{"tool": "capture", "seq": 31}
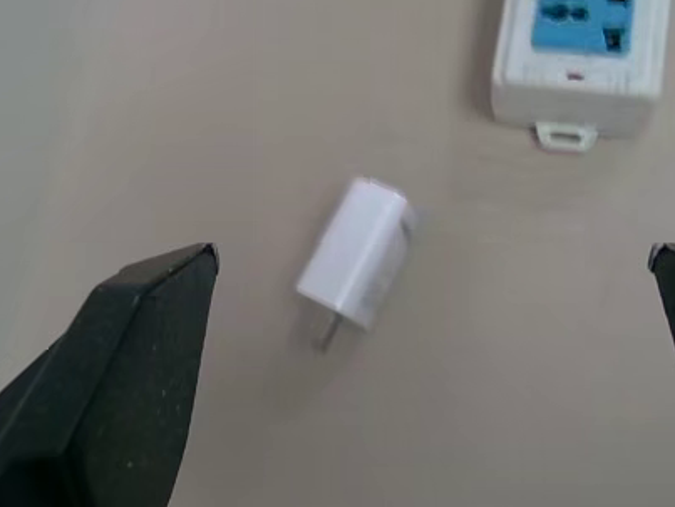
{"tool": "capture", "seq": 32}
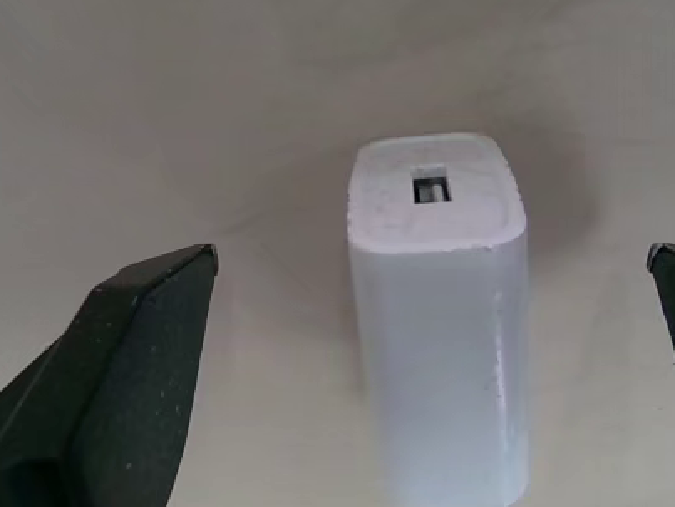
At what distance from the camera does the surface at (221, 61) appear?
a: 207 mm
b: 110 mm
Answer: b
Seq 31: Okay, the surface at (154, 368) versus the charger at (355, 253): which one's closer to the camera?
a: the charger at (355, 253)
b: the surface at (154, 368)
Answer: b
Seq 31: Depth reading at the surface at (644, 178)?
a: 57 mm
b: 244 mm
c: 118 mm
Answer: b
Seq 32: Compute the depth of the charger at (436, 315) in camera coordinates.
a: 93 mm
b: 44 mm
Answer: a
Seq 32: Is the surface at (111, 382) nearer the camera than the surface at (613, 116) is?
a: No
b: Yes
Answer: b
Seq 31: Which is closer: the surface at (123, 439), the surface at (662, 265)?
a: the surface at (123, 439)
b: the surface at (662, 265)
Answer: a
